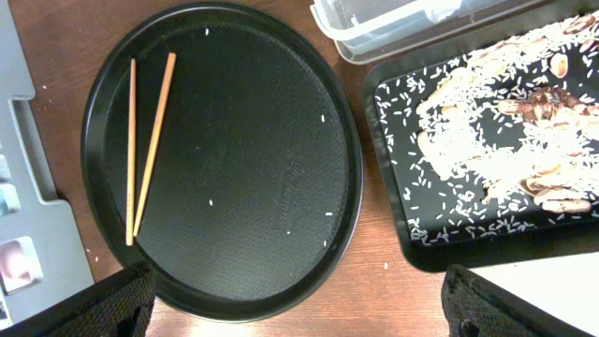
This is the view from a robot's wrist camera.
<question>What's the horizontal offset of the shallow black rectangular tray at column 573, row 239 from the tool tip in this view in centimeters? Answer in JSON. Count right as positive.</question>
<answer>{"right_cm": 22.4}</answer>
<question>How far forward, along the gripper's axis, is the shallow black rectangular tray at column 573, row 239 from the tips of the jaws in centimeters? Answer in JSON.</question>
<answer>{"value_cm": 12.9}</answer>
